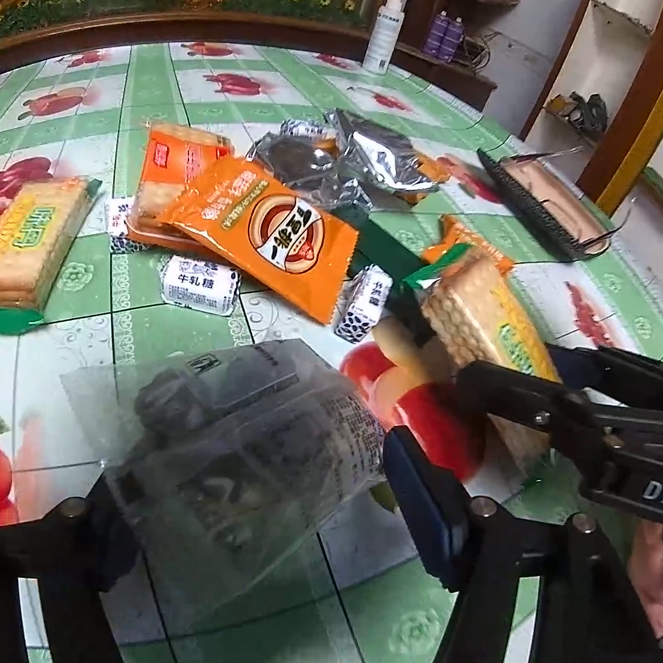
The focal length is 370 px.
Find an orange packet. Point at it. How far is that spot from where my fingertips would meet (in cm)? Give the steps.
Where the fingertips would meet: pixel (277, 429), depth ~ 13.1 cm
Orange packet: pixel (235, 209), depth ~ 16.4 cm
Forward = object depth - fingertip depth = 16.4 - 13.1 = 3.3 cm
Right of the fingertips ~ -1.9 cm
Down from the fingertips ~ -9.0 cm
Total distance = sqrt(forward**2 + right**2 + down**2) = sqrt(3.3**2 + (-1.9)**2 + (-9.0)**2) = 9.8 cm
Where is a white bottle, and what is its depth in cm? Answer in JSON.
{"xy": [384, 36], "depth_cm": 48.1}
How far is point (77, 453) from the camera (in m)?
0.121
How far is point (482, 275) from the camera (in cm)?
14.2
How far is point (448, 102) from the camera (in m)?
0.460
